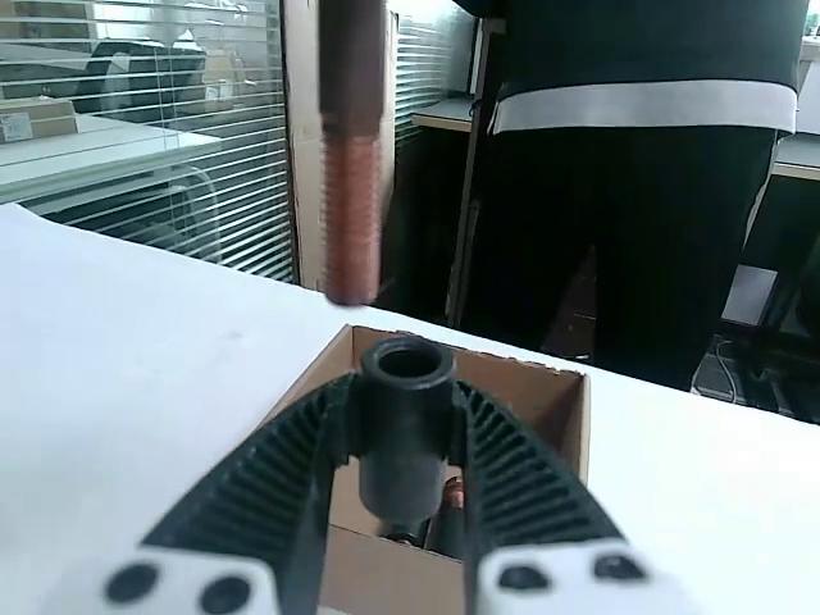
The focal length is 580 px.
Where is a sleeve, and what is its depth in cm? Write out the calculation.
Position in the image: (406, 449)
Edges: (363, 435), (451, 436)
Size in the image = sqrt((451 - 363)**2 + (436 - 435)**2) = 88 px
Real size ~ 1.9 cm
Depth = focal length * real size / size in the image = 580 * 1.9 / 88 = 12.5 cm
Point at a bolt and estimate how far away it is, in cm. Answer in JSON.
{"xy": [349, 154], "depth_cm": 9.4}
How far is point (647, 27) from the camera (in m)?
0.71
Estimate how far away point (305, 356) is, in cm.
43.3
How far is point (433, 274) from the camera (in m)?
1.89
